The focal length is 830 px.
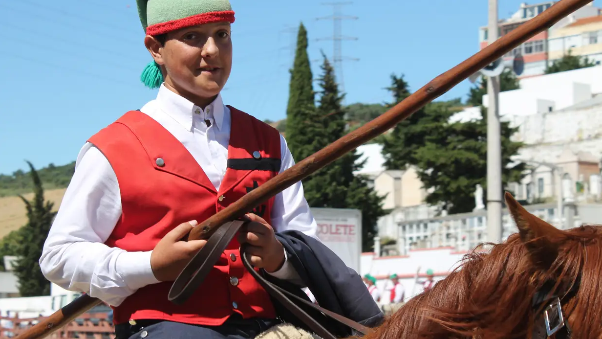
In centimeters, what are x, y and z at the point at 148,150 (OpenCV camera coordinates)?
(-46, -6, 250)

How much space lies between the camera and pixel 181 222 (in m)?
2.48

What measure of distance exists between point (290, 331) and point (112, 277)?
57cm

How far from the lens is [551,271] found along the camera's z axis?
6.04ft

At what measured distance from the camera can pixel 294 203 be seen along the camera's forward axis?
9.20 feet

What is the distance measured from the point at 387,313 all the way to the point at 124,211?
0.86m

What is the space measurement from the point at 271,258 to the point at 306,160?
413 mm

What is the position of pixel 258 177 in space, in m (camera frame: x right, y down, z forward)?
(-0.14, 0.03, 2.66)

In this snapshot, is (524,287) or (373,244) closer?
(524,287)

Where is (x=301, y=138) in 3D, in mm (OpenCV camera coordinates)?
(37, -1571, 41656)

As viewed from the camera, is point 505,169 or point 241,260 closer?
point 241,260

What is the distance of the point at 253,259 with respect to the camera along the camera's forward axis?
2.47 m

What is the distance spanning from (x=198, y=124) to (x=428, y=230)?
106 ft

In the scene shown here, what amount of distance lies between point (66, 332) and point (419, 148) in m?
33.4

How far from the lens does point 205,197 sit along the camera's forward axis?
252 cm

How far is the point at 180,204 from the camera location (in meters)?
2.47

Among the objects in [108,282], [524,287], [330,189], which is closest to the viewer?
[524,287]

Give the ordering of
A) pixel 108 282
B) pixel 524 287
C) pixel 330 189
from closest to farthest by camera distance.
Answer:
pixel 524 287
pixel 108 282
pixel 330 189

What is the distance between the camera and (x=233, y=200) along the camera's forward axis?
257 cm

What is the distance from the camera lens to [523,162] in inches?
1620

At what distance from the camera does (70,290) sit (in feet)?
8.43

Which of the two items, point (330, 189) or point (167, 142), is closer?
point (167, 142)

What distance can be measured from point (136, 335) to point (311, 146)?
1513 inches
